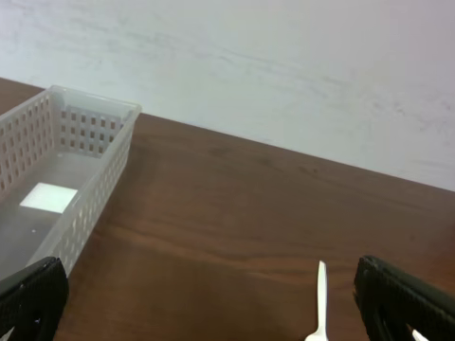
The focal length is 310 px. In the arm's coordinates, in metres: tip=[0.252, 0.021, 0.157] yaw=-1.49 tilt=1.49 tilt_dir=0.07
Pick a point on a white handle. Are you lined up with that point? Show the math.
White handle: at (319, 303)
Spot straight below the gripper: below the picture
Offset right in the picture ≈ 0.154 m
Offset up in the picture ≈ 0.142 m
Picture right, in the arm's axes = (cos(yaw), sin(yaw)) = (cos(-1.49), sin(-1.49)) = (0.081, -0.997)
Picture up, in the arm's axes = (-sin(yaw), cos(yaw)) = (0.997, 0.081)
Move = offset right · picture right + offset up · picture up = 0.154 · (0.081, -0.997) + 0.142 · (0.997, 0.081) = (0.154, -0.142) m
Goal = tip + move = (0.252, 0.021) + (0.154, -0.142) = (0.406, -0.121) m
Distance to move = √(0.154² + (-0.142)²) = 0.209 m
Lined up (within 0.02 m)? 0.209 ≥ 0.02, so no
